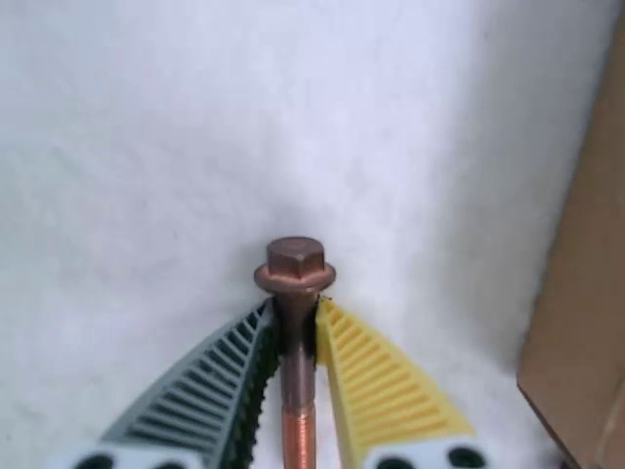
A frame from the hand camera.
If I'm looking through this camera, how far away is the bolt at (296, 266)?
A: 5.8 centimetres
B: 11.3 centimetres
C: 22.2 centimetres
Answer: B
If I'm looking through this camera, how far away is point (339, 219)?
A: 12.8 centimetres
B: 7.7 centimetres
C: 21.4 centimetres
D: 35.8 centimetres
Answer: A
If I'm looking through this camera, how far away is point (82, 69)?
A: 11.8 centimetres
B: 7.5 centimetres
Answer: A
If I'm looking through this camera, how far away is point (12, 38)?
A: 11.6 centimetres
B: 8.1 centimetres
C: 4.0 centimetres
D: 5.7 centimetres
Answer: A
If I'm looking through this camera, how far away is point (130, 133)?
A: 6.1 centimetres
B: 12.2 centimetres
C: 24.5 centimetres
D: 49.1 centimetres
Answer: B
